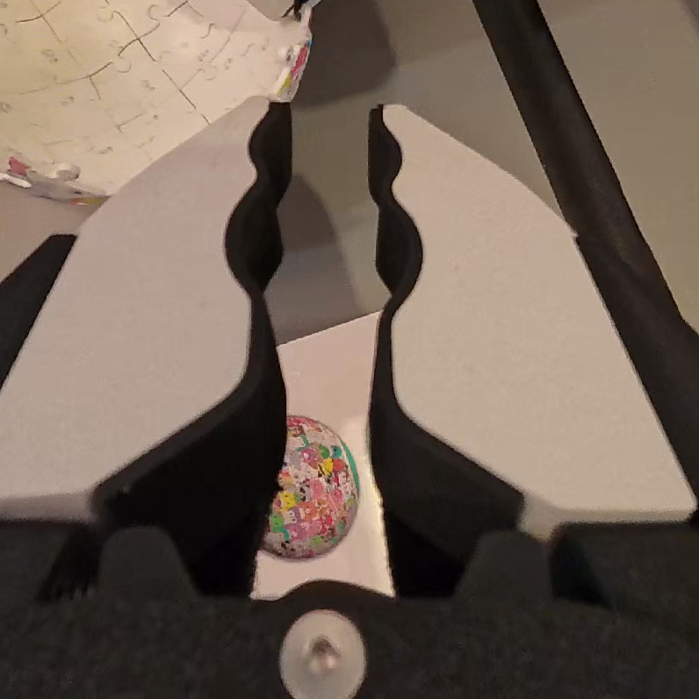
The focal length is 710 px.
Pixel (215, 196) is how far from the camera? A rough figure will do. Roughly 10 centimetres
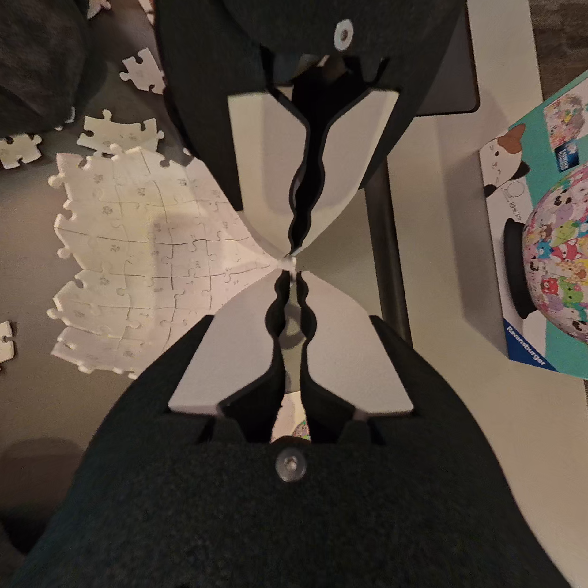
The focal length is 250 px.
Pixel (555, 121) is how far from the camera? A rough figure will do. Roughly 16 centimetres
